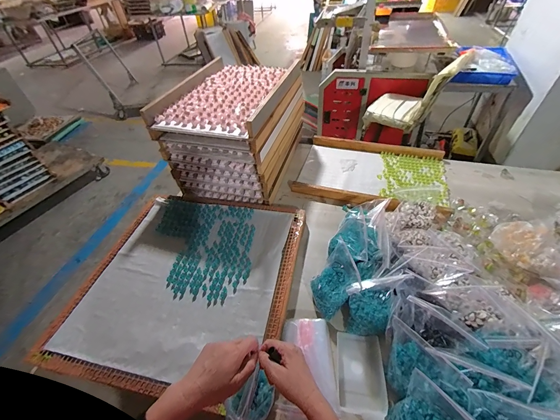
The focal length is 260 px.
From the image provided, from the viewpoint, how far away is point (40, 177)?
177.2cm

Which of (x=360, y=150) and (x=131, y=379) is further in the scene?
(x=360, y=150)

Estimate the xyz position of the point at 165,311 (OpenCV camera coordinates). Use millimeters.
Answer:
(-308, 273, 706)

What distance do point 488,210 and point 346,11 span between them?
1.564 metres

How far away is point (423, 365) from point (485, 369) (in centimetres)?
10.9

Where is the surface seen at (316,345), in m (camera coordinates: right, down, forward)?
(0.090, 0.331, 0.644)

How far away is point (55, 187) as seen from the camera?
6.003 ft

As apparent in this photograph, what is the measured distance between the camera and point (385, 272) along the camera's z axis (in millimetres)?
678

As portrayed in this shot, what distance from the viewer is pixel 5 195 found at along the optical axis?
1.619 meters

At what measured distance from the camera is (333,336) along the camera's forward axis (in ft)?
2.201

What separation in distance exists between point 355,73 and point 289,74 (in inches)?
35.96

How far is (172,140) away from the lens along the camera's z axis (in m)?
0.921

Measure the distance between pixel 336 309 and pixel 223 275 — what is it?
33.1cm

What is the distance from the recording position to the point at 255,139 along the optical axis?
2.641 ft

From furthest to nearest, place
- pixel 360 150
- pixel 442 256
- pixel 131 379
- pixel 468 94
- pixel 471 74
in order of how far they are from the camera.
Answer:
pixel 468 94, pixel 471 74, pixel 360 150, pixel 442 256, pixel 131 379

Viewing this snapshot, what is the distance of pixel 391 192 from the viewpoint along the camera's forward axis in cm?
101.7

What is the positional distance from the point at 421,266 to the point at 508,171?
2.405ft

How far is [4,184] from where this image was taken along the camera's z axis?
5.260 ft

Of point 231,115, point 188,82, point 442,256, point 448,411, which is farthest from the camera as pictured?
point 188,82

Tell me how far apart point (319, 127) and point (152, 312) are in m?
1.728

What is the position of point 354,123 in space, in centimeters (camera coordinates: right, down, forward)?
(59.8, -69.2, 211.3)

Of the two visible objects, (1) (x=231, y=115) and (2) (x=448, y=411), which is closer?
(2) (x=448, y=411)

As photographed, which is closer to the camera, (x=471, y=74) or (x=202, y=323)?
(x=202, y=323)
